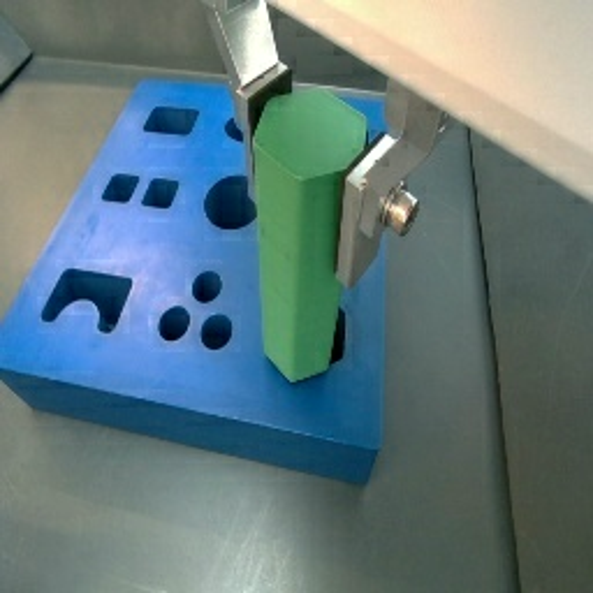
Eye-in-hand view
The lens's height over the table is 8.9 in.
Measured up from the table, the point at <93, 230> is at 1.9 in.
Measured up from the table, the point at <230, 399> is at 1.9 in.
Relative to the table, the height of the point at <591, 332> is 1.9 in.
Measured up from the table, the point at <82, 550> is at 0.0 in.
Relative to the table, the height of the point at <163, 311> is 1.9 in.
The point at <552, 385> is 1.2 in above the table.
